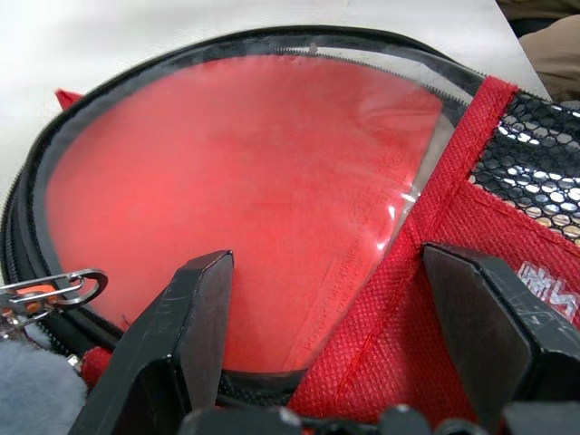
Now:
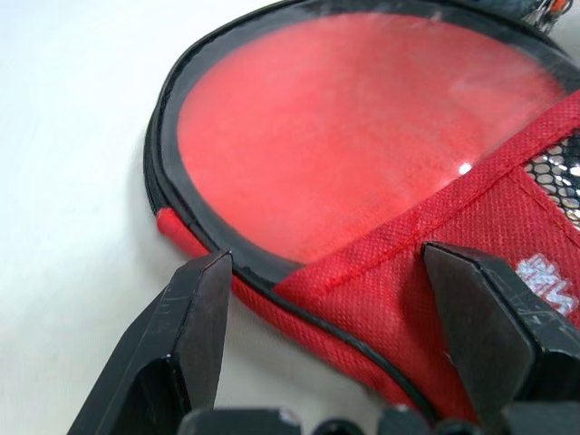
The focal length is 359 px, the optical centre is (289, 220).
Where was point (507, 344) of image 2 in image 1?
on the gripper
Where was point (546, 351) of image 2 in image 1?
on the gripper
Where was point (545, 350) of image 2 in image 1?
on the gripper
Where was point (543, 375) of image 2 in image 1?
on the gripper
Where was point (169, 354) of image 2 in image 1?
on the gripper
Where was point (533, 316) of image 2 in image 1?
on the gripper
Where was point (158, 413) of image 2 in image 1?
on the gripper
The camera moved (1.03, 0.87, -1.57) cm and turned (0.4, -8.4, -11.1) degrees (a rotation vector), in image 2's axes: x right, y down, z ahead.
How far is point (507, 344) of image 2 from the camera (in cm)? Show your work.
Same point in image 1: it moves with the camera, so can't triangulate
Estimated depth ≈ 6.6 cm
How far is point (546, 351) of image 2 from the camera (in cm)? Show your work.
Same point in image 1: it moves with the camera, so can't triangulate
Estimated depth ≈ 5.9 cm
